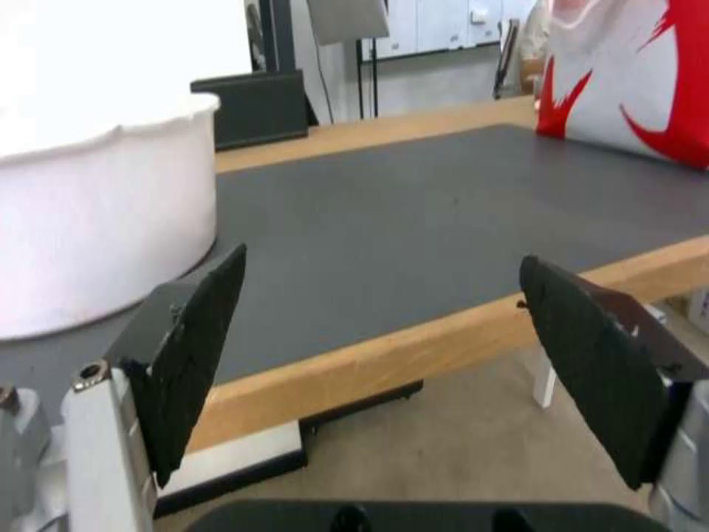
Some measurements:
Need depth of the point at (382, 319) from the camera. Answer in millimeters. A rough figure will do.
232
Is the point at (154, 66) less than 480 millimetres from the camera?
no
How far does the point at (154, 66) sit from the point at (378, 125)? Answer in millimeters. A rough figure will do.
455
